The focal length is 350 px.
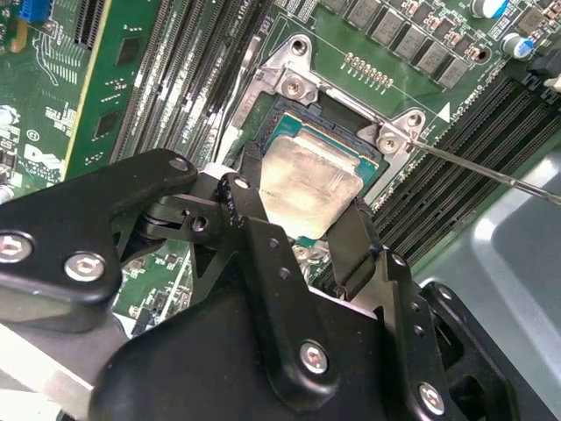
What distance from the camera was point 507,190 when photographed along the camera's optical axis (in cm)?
16.4

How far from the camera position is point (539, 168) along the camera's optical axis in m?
0.156

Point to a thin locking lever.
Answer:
(490, 171)

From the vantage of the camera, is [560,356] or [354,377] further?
[560,356]

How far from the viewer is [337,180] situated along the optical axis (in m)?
0.142

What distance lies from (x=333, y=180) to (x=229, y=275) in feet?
0.223

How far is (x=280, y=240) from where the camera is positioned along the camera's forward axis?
89mm

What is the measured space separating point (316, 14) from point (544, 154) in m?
0.117

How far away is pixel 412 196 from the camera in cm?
16.3

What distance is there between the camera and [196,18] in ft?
0.401

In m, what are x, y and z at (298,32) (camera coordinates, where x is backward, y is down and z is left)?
(-0.126, -0.064, -0.007)

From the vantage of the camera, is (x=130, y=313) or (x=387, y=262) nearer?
(x=387, y=262)

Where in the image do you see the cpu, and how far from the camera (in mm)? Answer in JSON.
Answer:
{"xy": [302, 171], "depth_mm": 140}

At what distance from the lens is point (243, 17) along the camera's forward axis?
12.2 centimetres

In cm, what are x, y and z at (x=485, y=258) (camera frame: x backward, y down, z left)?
(-16.3, 2.3, -9.8)

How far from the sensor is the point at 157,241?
0.098m

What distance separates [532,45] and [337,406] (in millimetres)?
138

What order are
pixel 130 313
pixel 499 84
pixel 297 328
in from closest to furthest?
pixel 297 328, pixel 499 84, pixel 130 313

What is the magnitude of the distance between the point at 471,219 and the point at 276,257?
0.132 meters
